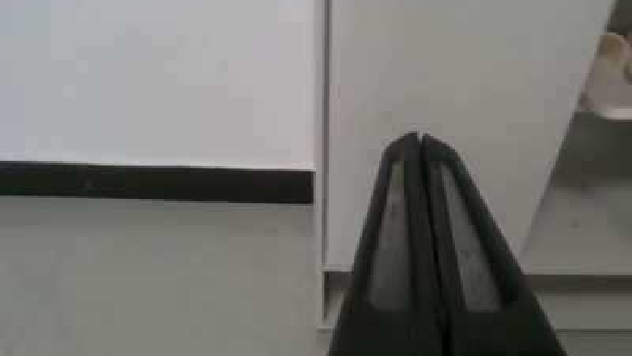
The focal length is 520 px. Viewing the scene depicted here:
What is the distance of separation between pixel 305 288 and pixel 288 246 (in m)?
0.07

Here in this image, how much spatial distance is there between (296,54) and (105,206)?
37.7 cm

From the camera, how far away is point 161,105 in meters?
0.73

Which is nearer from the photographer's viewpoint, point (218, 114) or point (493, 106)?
point (493, 106)

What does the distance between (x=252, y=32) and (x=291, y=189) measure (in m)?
0.25

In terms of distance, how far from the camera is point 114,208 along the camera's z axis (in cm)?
80.7

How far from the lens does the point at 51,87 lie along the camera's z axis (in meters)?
0.72

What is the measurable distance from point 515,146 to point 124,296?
1.757ft

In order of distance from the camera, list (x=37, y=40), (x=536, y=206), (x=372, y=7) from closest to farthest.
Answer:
(x=372, y=7) → (x=536, y=206) → (x=37, y=40)

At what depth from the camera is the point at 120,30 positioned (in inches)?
26.50

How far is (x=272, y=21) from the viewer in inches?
25.80

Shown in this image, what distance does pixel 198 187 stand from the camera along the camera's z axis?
801 millimetres

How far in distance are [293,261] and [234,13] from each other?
34.5cm

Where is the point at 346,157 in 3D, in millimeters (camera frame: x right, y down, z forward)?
(29, -20, 487)

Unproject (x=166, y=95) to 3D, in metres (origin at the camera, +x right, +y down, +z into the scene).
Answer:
(-0.202, -0.113, 0.723)

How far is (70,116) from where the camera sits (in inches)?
29.32

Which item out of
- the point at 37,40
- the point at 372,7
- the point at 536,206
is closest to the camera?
the point at 372,7

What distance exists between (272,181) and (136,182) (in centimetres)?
20.1

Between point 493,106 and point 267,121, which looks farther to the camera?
point 267,121

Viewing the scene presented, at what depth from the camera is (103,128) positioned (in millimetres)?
755

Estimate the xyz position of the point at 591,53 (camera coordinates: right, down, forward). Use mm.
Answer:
(236, -108, 412)

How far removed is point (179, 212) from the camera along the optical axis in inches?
31.52

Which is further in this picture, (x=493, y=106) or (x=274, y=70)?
(x=274, y=70)
